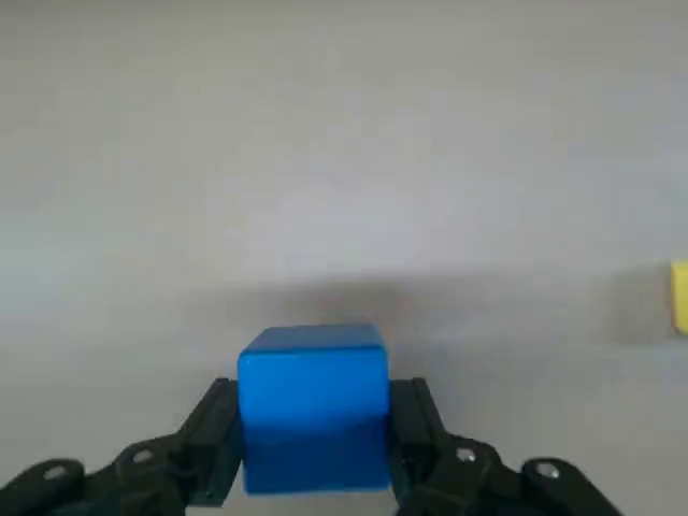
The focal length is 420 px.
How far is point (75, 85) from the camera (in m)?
0.292
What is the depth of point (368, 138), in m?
0.290
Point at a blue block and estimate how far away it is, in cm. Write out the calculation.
Position in the image: (314, 382)
Edges: (240, 411), (388, 405)
Size in pixels = sqrt((388 - 240)^2 + (411 - 405)^2) = 148 px
Real size ≈ 4.3 cm
Distance from the camera = focal length * real size / size in pixels = 420 * 4.3 / 148 = 12.2 cm
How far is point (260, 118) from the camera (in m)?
0.291
